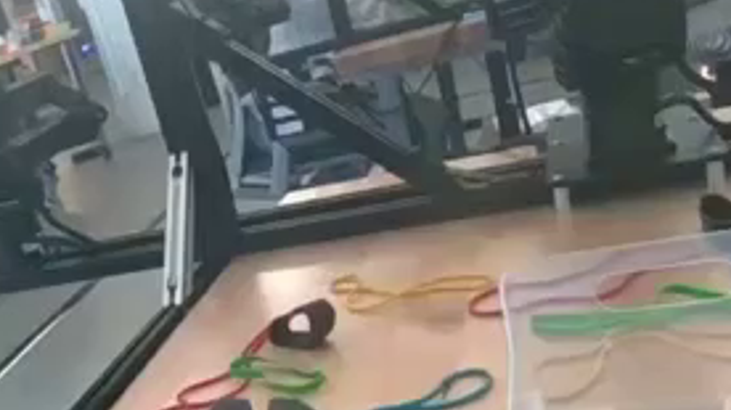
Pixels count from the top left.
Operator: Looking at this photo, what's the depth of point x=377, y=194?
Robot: 817 millimeters
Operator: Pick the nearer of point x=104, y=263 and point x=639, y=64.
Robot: Point x=639, y=64
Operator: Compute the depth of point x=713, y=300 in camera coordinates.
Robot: 521 millimeters
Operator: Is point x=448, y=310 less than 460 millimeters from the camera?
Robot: No
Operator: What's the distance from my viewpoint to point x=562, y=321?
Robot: 537 millimeters
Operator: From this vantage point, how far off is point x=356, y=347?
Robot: 568 millimeters
